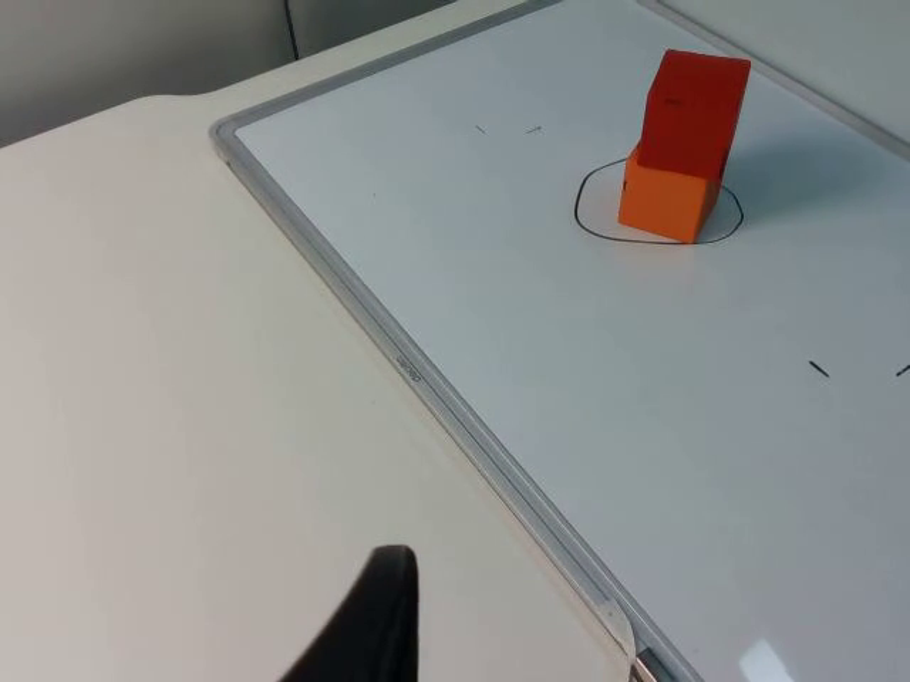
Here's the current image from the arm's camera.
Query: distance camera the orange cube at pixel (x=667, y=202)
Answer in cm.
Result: The depth is 53.4 cm.
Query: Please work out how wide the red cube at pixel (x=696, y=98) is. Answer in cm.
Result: 5.0 cm wide.
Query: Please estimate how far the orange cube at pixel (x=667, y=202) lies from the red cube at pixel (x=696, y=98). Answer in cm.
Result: Straight line: 6.9 cm.
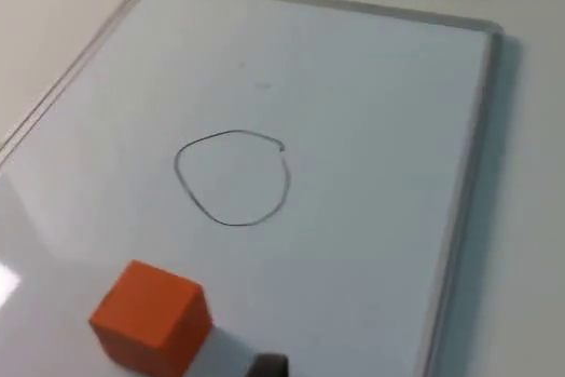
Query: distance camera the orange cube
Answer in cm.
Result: The depth is 38.6 cm.
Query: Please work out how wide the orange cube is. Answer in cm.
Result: 7.0 cm wide.
